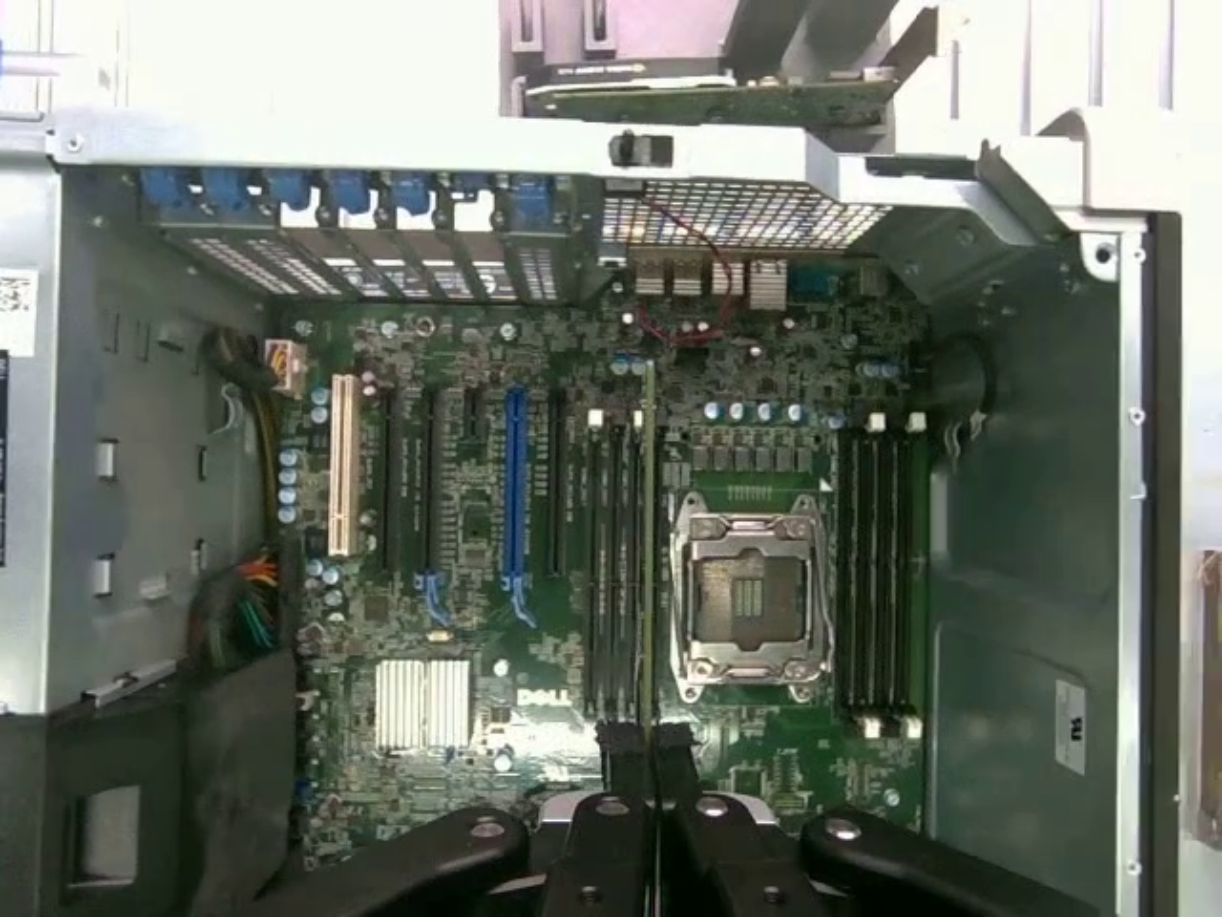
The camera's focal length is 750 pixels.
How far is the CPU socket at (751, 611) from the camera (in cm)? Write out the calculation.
Physical size: about 8.3 cm
Opposite edges: (751, 514), (751, 684)
Size in pixels = 684 - 514 = 170 px
Distance = focal length * physical size / size in pixels = 750 * 8.3 / 170 = 36.6 cm
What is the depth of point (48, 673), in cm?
22.2
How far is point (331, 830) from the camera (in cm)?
36.5
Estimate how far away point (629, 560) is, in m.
0.370
